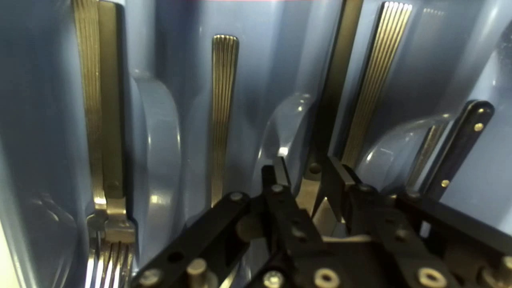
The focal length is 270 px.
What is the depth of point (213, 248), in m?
0.096
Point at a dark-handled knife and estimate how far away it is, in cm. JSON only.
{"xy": [338, 72], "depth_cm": 15.0}
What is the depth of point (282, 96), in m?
0.158
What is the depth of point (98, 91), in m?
0.149
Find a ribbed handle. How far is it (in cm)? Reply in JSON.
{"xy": [224, 80], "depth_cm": 15.3}
